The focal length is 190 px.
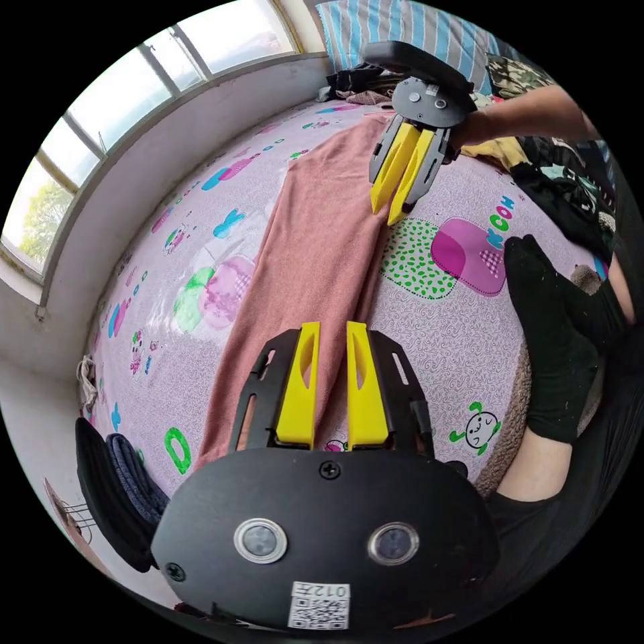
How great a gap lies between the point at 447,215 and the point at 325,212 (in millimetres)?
209

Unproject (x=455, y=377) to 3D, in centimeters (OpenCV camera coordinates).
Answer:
(15.0, 5.9, 18.1)

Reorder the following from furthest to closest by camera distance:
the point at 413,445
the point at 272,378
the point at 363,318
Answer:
the point at 363,318 → the point at 272,378 → the point at 413,445

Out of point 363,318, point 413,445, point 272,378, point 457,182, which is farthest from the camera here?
point 457,182

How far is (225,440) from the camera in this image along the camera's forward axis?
0.21 metres

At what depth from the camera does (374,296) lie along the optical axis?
0.23 m

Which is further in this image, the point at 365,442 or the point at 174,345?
the point at 174,345

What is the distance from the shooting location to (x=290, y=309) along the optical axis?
9.41 inches

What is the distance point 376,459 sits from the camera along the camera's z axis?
0.159 feet

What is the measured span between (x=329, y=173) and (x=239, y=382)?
0.42 meters

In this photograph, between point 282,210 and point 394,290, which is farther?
point 282,210

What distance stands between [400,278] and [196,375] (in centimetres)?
34.8

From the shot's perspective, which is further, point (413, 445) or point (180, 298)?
point (180, 298)

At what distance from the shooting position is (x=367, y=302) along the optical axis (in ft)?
0.74

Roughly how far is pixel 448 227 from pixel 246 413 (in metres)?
0.34

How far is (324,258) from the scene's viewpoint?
24.1 centimetres

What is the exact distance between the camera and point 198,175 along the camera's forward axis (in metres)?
0.61

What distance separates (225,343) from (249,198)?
363 millimetres

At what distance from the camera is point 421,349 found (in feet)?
0.66

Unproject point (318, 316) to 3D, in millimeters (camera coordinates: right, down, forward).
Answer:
(-6, -11, 220)

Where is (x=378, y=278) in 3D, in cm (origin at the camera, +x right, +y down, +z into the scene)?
(7.1, -6.2, 23.8)

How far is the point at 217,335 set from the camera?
11.00 inches

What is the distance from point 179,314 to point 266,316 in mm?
234
